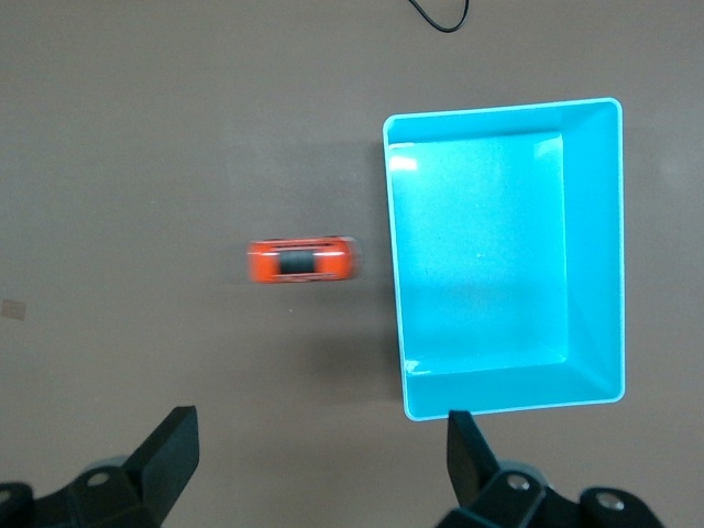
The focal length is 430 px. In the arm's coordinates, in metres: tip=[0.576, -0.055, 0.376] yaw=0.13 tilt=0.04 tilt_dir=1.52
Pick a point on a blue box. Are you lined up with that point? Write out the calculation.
Blue box: at (507, 195)
Where the gripper would land: (341, 288)
Error right in the picture ≈ 0.210 m
Error up in the picture ≈ 0.116 m
Picture right, in the arm's axes = (cos(yaw), sin(yaw)) = (cos(0.13), sin(0.13)) = (0.992, 0.130)
Picture up, in the arm's axes = (-sin(yaw), cos(yaw)) = (-0.130, 0.992)
Move = error right * picture right + error up * picture up = 0.210 * (0.992, 0.130) + 0.116 * (-0.130, 0.992) = (0.193, 0.142) m
New position = tip + move = (0.576, -0.055) + (0.193, 0.142) = (0.769, 0.087) m
Distance to move = sqrt(0.193^2 + 0.142^2) = 0.240 m
Lined up (within 0.02 m)? 0.240 >= 0.02, so no
